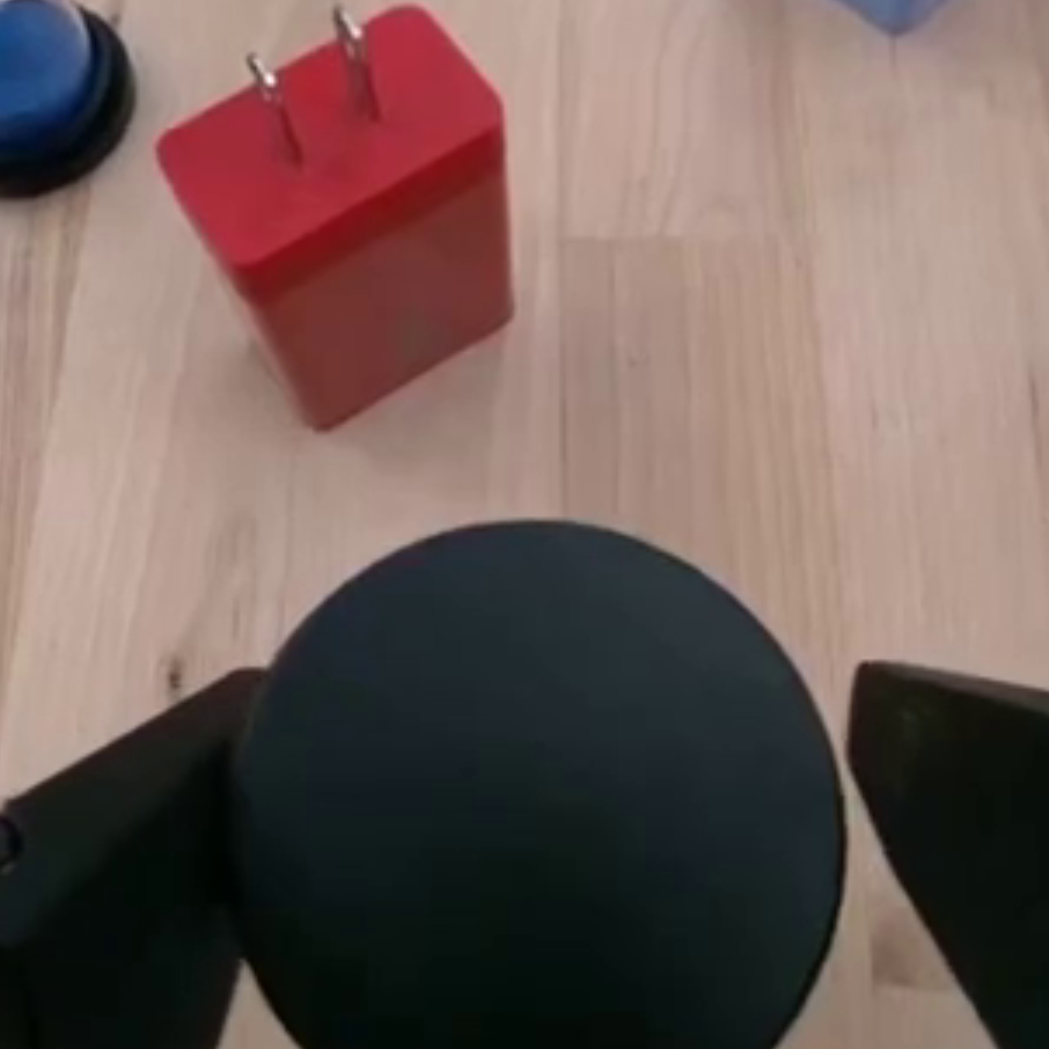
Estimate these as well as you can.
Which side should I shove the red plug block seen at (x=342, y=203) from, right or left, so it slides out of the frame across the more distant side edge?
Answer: Left
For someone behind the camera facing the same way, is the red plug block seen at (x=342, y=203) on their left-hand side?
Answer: Yes
